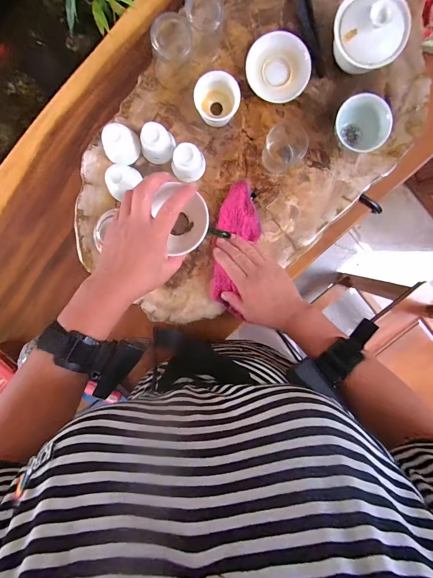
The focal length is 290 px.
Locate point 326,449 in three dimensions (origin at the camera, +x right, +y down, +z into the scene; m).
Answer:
(0.068, 0.099, 0.176)

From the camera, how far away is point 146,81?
1.397 ft

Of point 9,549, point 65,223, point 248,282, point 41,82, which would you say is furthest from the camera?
point 41,82

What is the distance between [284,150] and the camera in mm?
444

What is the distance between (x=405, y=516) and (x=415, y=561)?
0.092ft

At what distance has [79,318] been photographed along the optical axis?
29.4 cm

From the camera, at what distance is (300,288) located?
1.314m

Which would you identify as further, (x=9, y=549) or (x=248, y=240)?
(x=248, y=240)

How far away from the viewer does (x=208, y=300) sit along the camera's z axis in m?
0.465

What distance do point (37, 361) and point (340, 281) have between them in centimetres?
114.1

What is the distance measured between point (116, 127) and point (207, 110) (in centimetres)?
14.0

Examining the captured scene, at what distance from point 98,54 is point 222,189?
29.7 cm

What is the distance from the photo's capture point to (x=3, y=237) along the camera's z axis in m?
0.496

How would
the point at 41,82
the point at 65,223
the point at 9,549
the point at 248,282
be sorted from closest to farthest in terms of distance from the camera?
the point at 9,549, the point at 248,282, the point at 65,223, the point at 41,82

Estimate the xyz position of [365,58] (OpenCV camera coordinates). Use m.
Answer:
(0.192, -0.296, 0.369)

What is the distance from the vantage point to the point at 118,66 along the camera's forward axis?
0.466 meters

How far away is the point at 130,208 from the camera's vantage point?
316mm

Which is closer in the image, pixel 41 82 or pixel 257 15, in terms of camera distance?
pixel 257 15

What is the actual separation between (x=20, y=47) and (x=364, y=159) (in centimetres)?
66.8

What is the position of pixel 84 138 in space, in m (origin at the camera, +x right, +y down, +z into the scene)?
(-0.223, -0.253, 0.483)

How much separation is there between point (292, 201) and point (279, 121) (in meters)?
0.122

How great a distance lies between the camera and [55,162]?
1.584ft

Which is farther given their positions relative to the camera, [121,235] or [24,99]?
[24,99]
